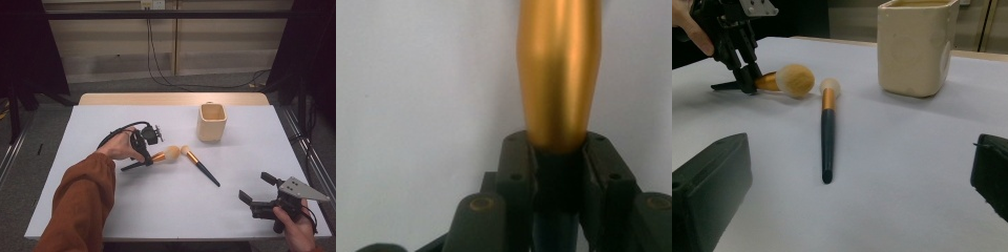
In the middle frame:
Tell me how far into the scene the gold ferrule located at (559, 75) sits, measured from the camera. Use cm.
7.5 cm
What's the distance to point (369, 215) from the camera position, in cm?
11.3 cm
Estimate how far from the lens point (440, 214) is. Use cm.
11.3 cm
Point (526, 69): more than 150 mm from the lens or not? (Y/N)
N
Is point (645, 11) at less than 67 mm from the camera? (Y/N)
N
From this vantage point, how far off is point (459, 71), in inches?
4.3 in
